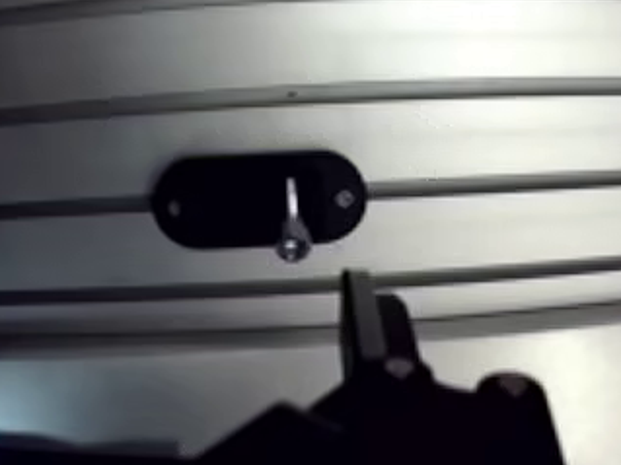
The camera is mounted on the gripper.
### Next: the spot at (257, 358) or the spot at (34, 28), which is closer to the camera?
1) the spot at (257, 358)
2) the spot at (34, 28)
2

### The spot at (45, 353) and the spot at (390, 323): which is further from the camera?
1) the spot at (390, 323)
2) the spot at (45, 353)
2

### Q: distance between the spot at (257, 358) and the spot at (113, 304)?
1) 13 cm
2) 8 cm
2

